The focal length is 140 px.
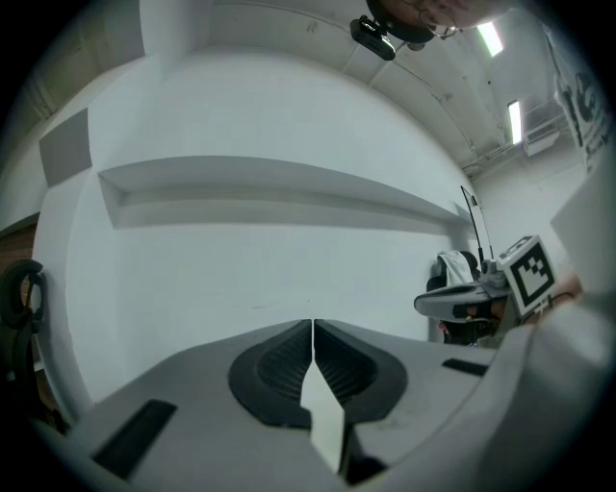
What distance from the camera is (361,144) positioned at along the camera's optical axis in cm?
57.6

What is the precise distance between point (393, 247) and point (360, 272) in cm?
28.3

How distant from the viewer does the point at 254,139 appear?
14.97 inches

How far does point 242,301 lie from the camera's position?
42.6 cm

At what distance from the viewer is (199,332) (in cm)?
35.1

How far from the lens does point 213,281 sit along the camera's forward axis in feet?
1.334

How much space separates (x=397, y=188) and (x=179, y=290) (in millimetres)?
951

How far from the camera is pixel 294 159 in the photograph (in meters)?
0.414

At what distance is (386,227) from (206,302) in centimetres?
87.8

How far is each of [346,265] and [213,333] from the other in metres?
0.549

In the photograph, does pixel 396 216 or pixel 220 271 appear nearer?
pixel 220 271

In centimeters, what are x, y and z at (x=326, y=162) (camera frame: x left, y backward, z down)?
(-6.1, -46.1, -28.7)

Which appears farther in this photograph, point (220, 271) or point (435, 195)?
point (435, 195)

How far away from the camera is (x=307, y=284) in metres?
0.516

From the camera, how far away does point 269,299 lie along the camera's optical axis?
45.9cm

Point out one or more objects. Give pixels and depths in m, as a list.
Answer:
- plain white wall [269, 259]: 0.488 m

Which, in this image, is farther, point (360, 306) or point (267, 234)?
point (360, 306)

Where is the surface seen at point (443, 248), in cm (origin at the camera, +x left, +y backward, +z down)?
(-117.4, -100.7, 2.5)
